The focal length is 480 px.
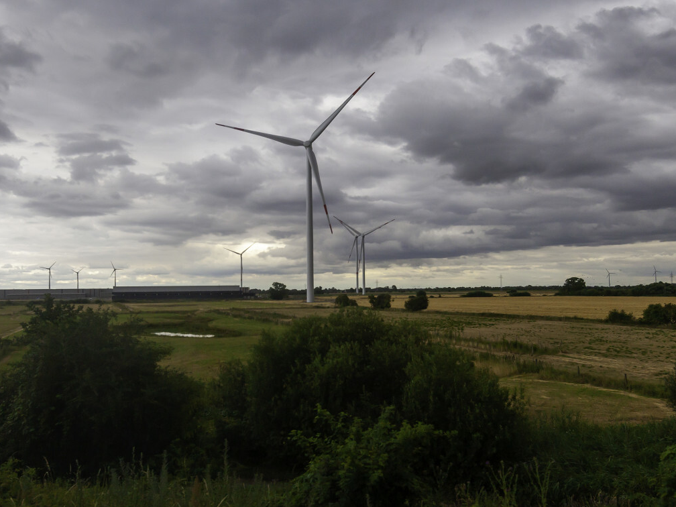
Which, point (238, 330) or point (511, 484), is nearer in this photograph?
point (511, 484)

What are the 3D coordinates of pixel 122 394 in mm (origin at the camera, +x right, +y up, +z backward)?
(-7440, -4874, -15989)

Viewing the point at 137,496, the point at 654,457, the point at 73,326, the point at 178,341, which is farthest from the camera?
the point at 178,341

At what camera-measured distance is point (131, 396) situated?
54.0 feet

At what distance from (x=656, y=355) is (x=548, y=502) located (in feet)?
132

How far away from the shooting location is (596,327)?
2831 inches

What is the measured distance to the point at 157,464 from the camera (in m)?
15.5

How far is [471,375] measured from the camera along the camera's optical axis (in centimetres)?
1571

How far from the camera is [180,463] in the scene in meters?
15.5

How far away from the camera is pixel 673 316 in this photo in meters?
71.5

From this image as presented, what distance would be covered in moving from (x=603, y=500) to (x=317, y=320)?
39.8 ft

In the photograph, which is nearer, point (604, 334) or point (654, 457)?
point (654, 457)

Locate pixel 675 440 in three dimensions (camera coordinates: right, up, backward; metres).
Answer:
(9.61, -5.37, -14.48)

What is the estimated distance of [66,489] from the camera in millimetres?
8670

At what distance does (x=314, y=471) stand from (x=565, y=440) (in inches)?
417

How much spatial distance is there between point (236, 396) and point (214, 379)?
165 inches

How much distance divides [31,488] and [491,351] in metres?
41.6

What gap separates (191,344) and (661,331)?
59.5 metres

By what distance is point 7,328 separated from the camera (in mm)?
68847

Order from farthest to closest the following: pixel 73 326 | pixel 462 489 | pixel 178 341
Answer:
pixel 178 341, pixel 73 326, pixel 462 489

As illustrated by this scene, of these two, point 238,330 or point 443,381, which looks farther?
point 238,330

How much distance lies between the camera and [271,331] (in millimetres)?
20582

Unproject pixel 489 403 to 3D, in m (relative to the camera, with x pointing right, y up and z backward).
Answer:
(4.55, -4.56, -14.92)
